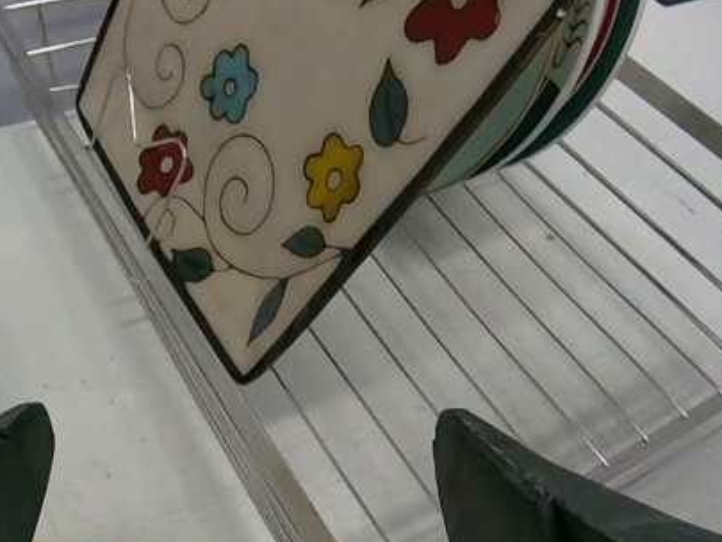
To put the square floral plate at (x=311, y=59) at the dish rack at (x=608, y=296), which way in the frame must it move? Answer with up or down. down
would the gripper's fingertips end up short of the dish rack at (x=608, y=296) after going 20 inches forward? Answer yes or no. no
If the dish rack at (x=608, y=296) were picked up and set down at the square floral plate at (x=311, y=59), which way would it have moved across the image: left or right? left
How does the dish rack at (x=608, y=296) compare with the square floral plate at (x=311, y=59) in distance from the camera? Answer closer or farther. farther
